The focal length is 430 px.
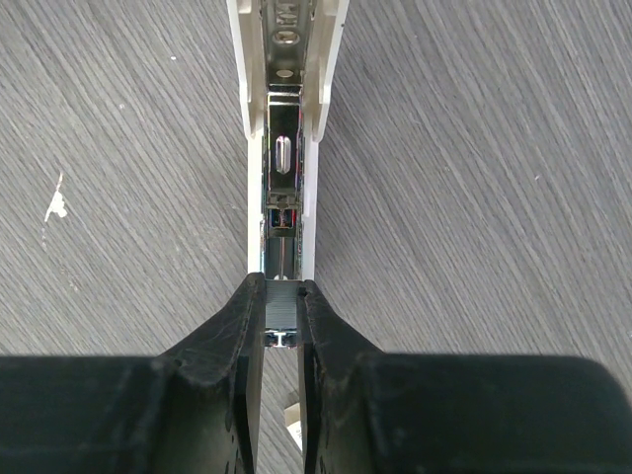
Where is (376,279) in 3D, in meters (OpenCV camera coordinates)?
(0.028, 0.020, 0.203)

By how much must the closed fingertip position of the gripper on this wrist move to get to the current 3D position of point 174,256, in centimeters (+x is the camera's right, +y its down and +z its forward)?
(-5.3, -0.8, 4.3)

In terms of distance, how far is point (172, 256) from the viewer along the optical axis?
19.2 cm

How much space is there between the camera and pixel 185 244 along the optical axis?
19.2 cm

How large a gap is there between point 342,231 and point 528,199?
0.087m

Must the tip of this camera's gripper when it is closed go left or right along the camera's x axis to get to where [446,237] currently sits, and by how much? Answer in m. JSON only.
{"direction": "right", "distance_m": 0.073}

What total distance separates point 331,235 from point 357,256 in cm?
1.6

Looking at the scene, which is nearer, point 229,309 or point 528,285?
point 229,309

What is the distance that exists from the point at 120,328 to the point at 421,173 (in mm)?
157

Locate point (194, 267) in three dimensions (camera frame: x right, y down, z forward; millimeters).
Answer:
(-57, 14, 194)

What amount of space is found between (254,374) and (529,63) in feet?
0.585

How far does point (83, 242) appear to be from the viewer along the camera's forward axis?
187 mm

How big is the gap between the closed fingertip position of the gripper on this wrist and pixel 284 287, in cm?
0.8

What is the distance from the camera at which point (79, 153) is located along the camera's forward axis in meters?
0.180

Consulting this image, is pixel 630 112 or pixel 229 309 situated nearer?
pixel 229 309

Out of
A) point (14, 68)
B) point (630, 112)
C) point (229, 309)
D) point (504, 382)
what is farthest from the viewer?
point (630, 112)

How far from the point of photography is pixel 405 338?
0.210 meters

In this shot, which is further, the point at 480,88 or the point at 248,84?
the point at 480,88

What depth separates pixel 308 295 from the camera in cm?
12.2

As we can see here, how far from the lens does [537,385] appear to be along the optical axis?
0.111 ft

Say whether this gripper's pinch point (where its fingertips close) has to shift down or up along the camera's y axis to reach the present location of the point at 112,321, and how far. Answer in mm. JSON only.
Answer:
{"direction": "down", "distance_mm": 23}

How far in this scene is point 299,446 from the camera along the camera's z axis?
21.8cm

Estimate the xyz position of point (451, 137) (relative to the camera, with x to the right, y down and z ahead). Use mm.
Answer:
(60, -44, 194)

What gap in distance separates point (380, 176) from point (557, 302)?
0.108 meters

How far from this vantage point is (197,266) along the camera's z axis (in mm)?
194

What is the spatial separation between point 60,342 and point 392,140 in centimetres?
18.1

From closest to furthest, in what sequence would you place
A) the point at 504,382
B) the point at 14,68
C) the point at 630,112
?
the point at 504,382 < the point at 14,68 < the point at 630,112
